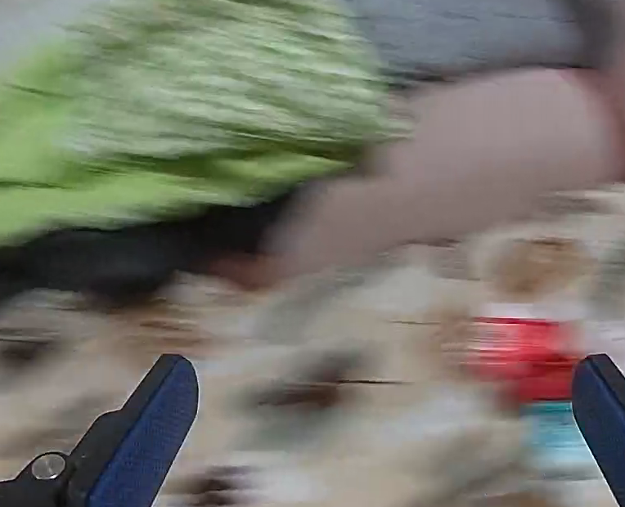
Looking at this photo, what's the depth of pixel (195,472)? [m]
0.396 m
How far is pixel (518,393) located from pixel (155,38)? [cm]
71.1 cm
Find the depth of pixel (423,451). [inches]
15.0 in
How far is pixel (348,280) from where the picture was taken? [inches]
26.0 in
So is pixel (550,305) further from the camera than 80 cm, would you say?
nope
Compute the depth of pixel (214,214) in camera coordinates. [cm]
68.8 cm
